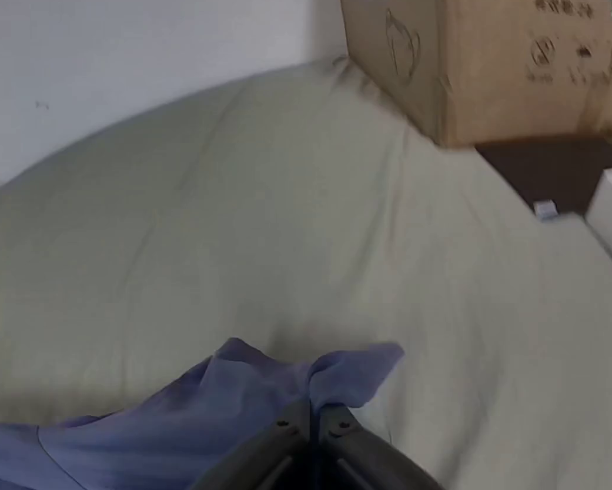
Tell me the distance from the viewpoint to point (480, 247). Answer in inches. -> 11.4 inches
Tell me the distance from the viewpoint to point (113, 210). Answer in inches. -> 18.3 inches
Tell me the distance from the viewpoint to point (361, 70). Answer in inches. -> 28.4 inches
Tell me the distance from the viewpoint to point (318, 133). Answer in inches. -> 19.9 inches
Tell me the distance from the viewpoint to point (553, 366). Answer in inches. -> 7.7 inches
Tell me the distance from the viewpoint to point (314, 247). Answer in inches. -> 12.9 inches
